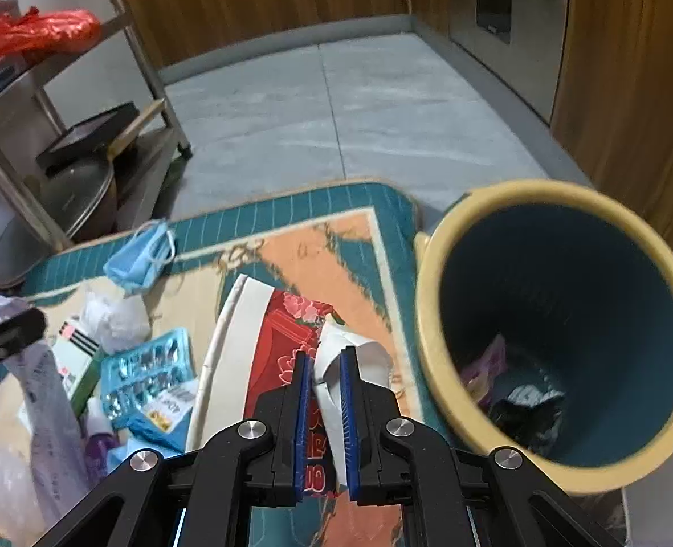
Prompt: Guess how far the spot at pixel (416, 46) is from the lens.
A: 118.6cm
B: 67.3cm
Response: A: 118.6cm

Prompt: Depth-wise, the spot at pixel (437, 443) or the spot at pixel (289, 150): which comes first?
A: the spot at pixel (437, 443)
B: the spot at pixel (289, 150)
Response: A: the spot at pixel (437, 443)

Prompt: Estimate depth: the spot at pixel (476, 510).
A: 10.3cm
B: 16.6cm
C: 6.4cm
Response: C: 6.4cm

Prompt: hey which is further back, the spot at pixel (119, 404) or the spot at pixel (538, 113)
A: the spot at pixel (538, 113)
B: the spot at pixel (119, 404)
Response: A: the spot at pixel (538, 113)

